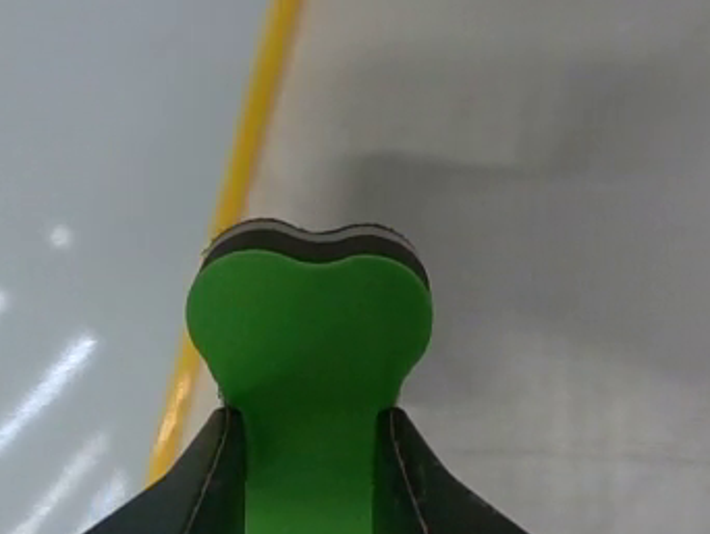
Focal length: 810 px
Q1. How far is the spot at 559,271 located from the eraser at 312,345? No need to be exact.
A1. 7 centimeters

Q2. How distant is the spot at 90,107 from the spot at 90,215? No need to be exact.
A2. 3 centimeters

Q3. How far from the camera would you say the eraser at 312,345 is? No need to be exact.
A3. 14 centimeters

Q4. How far back from the lens is the spot at 90,215? No need to be exact.
A4. 23 centimeters

Q5. The spot at 463,468 is how far from the camera? No need to be exact.
A5. 20 centimeters

Q6. depth from camera for the spot at 90,107
No need to be exact.
A6. 22 centimeters

